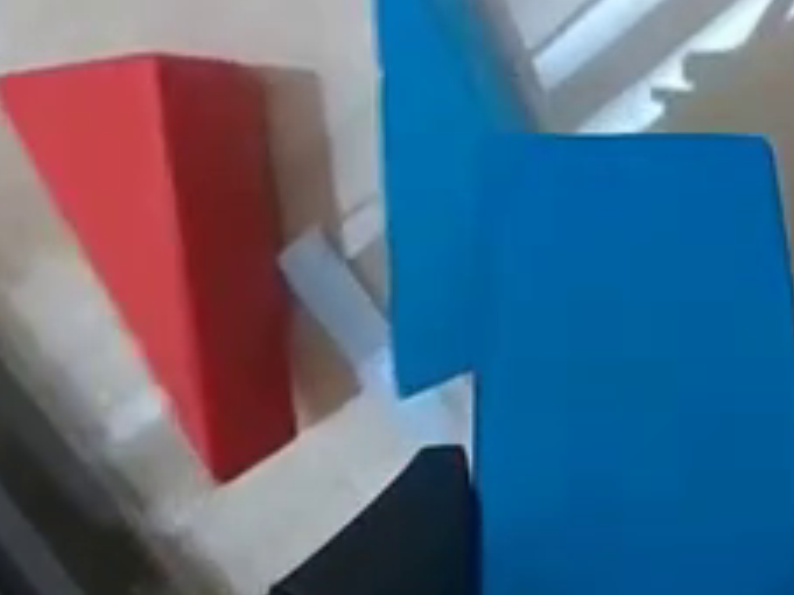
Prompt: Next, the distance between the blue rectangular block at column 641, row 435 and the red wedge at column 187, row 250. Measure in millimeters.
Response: distance from the blue rectangular block at column 641, row 435 to the red wedge at column 187, row 250 is roughly 87 millimeters

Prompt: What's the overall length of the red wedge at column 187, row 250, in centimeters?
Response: Along its longest axis, the red wedge at column 187, row 250 measures 5.8 centimeters.

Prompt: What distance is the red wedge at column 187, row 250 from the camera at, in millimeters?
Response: Seen from the camera, the red wedge at column 187, row 250 lies at a depth of 157 millimeters.

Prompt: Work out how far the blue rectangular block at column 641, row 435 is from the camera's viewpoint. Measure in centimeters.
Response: In this image, the depth of the blue rectangular block at column 641, row 435 is roughly 9.3 centimeters.

